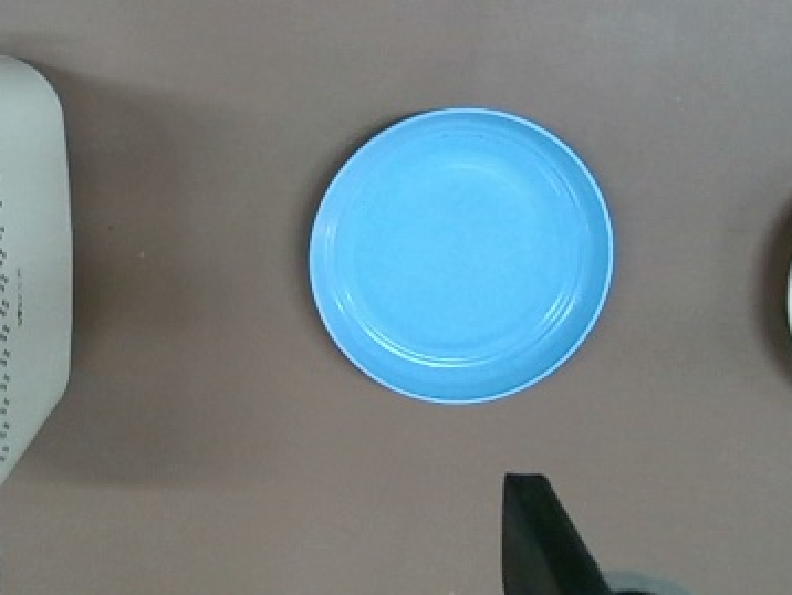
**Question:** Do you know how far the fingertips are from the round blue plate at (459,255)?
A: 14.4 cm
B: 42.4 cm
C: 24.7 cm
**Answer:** B

